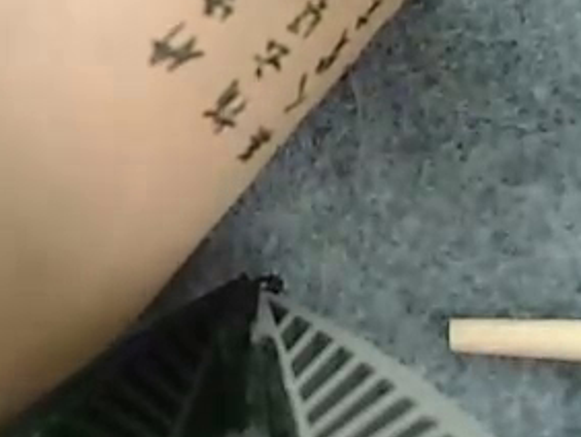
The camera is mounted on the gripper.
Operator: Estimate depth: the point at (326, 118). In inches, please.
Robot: Its depth is about 5.4 in.
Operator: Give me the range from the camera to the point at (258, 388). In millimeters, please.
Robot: Looks like 119 mm.
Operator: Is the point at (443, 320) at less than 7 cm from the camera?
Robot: No
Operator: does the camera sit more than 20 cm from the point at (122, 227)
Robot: No
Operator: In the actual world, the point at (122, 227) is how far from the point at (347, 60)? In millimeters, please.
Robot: That's roughly 33 mm.
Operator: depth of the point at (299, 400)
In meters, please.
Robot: The camera is 0.100 m from the point at (299, 400).
